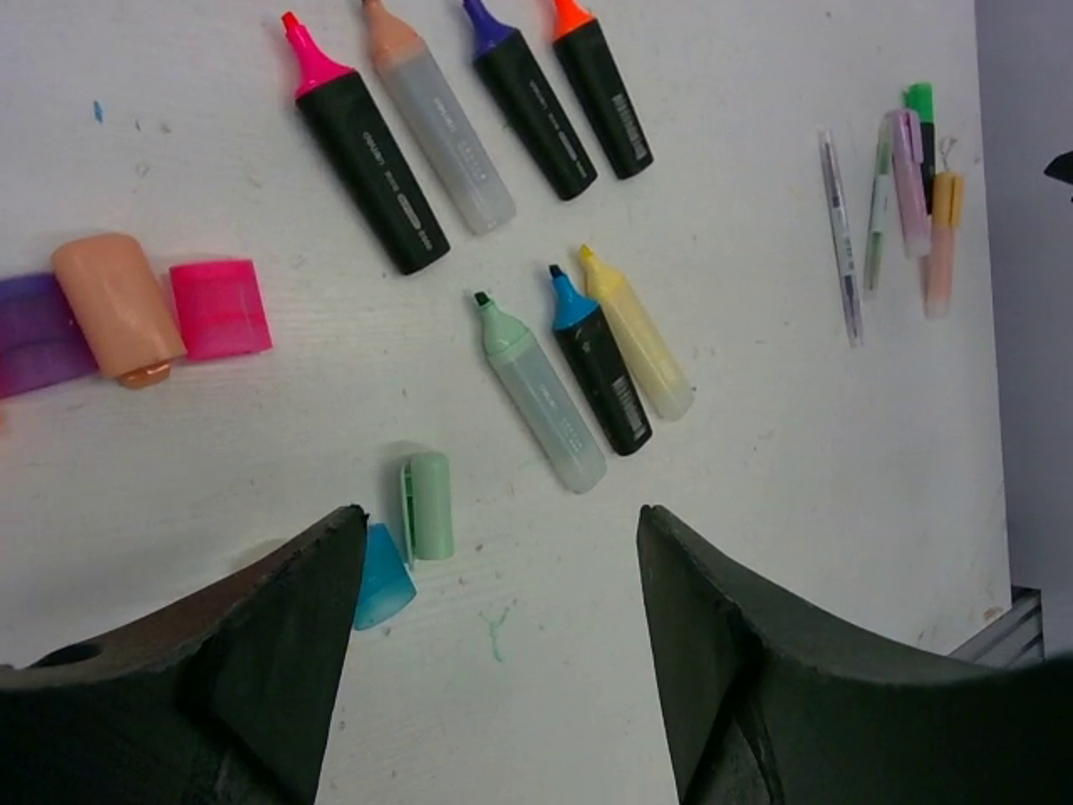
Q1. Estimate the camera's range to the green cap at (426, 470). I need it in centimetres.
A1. about 25 cm

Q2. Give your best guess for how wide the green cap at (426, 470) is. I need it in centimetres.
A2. about 2 cm

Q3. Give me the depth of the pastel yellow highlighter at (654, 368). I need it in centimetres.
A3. about 33 cm

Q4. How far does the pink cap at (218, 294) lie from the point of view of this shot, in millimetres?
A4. about 208 mm

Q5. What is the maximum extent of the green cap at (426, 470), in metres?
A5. about 0.04 m

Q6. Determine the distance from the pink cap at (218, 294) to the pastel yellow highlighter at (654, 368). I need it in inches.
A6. about 8 in

